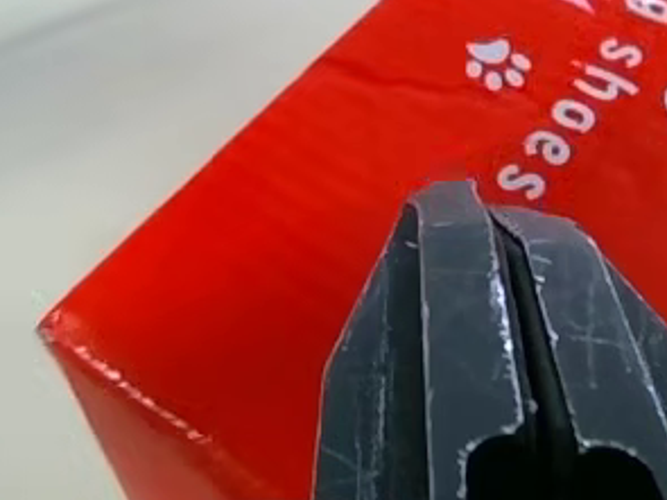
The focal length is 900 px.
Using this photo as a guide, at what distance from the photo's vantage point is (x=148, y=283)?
13.1 centimetres

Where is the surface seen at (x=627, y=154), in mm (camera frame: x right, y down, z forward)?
(46, -15, 135)

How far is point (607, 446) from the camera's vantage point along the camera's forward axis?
0.063m

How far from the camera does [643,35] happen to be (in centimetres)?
15.0

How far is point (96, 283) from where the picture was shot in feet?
0.435

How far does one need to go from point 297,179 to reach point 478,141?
0.029 m

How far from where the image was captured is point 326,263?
0.130 meters

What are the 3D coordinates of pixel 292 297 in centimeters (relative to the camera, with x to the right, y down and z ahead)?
(-0.5, 0.6, 12.7)

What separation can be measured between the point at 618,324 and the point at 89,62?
22.4 centimetres

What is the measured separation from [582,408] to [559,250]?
0.023 m

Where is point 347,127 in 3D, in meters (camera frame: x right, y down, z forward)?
(0.002, -0.020, 0.144)

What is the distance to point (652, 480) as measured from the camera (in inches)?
2.39

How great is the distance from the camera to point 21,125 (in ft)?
0.829

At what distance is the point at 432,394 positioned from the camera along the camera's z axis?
6.7 cm

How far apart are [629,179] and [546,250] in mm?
53

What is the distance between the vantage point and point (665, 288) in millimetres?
120

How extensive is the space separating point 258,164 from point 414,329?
0.073m
